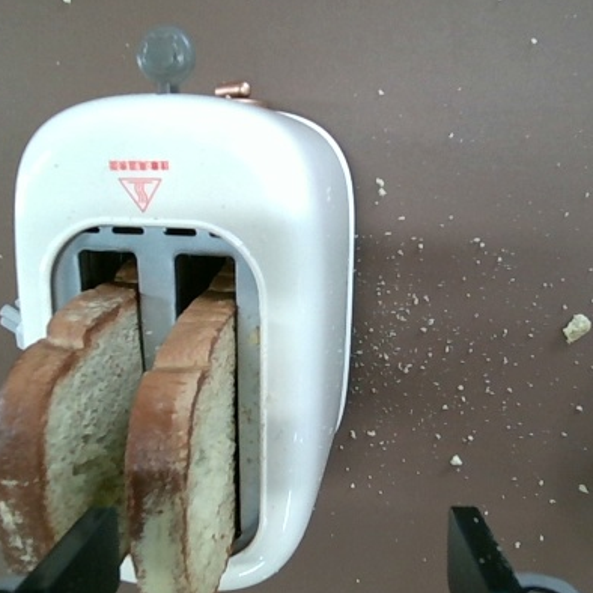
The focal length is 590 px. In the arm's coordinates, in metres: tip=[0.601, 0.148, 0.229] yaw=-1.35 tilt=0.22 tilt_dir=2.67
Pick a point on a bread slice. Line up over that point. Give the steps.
Bread slice: at (181, 452)
Spot straight below the gripper: (330, 379)
Gap right in the image ≈ -0.034 m
Gap up in the image ≈ 0.014 m (measured in the arm's xy plane; from this camera angle, the point appears below the landing spot)
Image right, in the arm's axes = (cos(yaw), sin(yaw)) = (cos(-1.35), sin(-1.35)) = (0.219, -0.976)
Image up, in the arm's axes = (-sin(yaw), cos(yaw)) = (0.976, 0.219)
Move = gap right · image right + gap up · image up = -0.034 · (0.219, -0.976) + 0.014 · (0.976, 0.219) = (0.006, 0.036) m
New position = tip + move = (0.601, 0.148) + (0.006, 0.036) = (0.607, 0.184) m
Length of the move = √(0.006² + 0.036²) = 0.036 m
Lined up to begin with (within 0.02 m)? 0.036 ≥ 0.02, so no
